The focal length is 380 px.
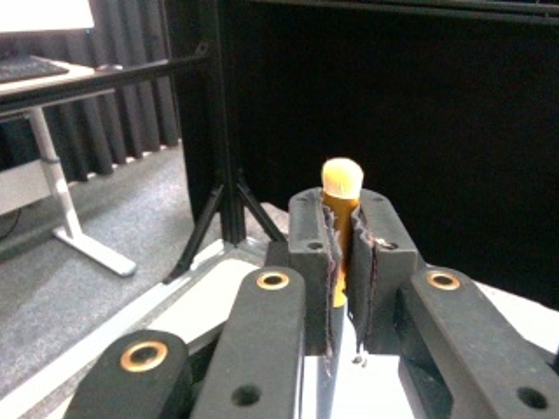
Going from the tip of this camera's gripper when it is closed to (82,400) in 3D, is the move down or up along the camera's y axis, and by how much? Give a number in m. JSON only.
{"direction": "down", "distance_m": 0.017}

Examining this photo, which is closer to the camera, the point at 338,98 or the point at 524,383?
the point at 524,383

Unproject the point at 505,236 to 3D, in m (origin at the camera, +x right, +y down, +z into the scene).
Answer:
(0.715, 0.086, 1.154)

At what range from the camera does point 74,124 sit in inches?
81.74

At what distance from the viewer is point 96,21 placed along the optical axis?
1.974 metres

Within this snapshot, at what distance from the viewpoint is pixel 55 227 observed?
1817mm

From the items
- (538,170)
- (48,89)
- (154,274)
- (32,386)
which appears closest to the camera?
(48,89)

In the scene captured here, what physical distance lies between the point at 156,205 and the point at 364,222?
202.7 centimetres

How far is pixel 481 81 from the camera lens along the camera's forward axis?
1.009 m

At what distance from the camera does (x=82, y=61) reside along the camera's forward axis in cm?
198.0

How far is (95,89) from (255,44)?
1.859 ft

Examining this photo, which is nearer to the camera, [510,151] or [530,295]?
[510,151]

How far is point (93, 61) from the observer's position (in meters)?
2.025

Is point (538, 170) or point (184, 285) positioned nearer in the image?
point (538, 170)

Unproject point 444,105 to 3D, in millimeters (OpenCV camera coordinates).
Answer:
(488, -307, 1092)

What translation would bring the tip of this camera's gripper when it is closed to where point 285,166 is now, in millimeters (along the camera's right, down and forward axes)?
(11, -183, 1444)

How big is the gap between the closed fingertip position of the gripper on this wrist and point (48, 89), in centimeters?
102.3

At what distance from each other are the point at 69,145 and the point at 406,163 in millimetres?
1790

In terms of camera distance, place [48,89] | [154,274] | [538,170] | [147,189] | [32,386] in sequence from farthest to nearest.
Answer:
1. [147,189]
2. [154,274]
3. [32,386]
4. [538,170]
5. [48,89]

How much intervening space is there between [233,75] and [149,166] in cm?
125.1

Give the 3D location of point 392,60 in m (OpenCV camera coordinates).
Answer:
(0.339, -0.449, 1.120)

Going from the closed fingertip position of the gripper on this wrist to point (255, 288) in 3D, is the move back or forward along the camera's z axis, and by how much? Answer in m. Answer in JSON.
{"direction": "back", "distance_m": 0.043}

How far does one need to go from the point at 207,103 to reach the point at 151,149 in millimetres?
1306

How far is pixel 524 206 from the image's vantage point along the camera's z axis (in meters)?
1.083

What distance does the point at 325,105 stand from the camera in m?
1.317

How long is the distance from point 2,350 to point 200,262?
694 millimetres

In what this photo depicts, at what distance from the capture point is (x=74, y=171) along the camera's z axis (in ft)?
7.155
